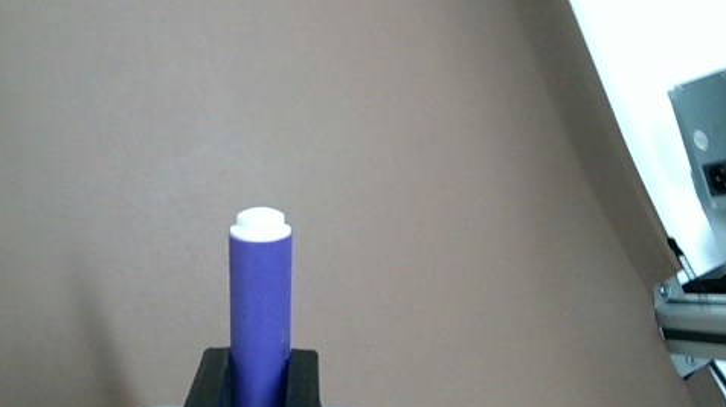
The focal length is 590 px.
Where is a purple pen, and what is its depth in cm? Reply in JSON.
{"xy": [263, 233], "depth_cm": 14.3}
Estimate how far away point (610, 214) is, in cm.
48.8
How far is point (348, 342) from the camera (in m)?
0.408
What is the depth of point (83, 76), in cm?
39.2
